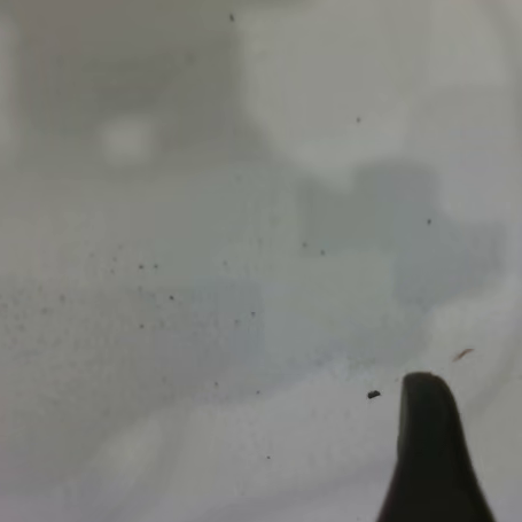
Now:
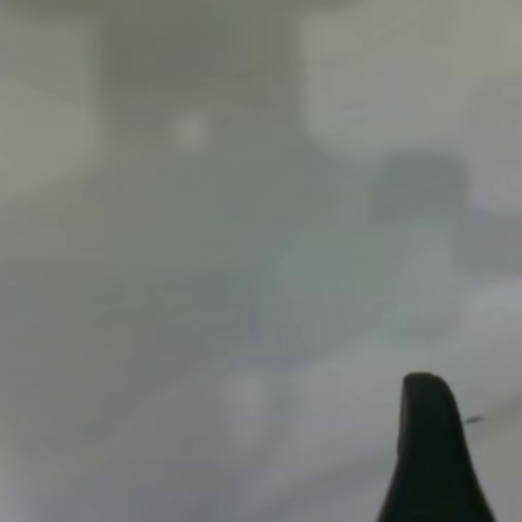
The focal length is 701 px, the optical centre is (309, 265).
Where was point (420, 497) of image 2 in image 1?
on the gripper
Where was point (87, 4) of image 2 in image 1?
out of view
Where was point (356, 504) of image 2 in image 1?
[264, 479]
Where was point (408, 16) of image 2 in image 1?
out of view
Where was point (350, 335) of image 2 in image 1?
[250, 285]
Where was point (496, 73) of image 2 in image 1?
out of view
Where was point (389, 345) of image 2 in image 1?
[296, 296]
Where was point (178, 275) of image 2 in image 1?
[34, 213]
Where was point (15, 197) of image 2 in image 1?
out of view
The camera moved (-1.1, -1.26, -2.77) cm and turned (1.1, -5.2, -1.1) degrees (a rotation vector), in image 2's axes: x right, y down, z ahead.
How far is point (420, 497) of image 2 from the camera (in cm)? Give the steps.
Match in image 1: it moves with the camera, so can't triangulate
Depth by eye ≈ 8.9 cm
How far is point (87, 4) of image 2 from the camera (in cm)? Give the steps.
Match in image 1: out of view, so can't triangulate
Depth by eye ≈ 16.4 cm
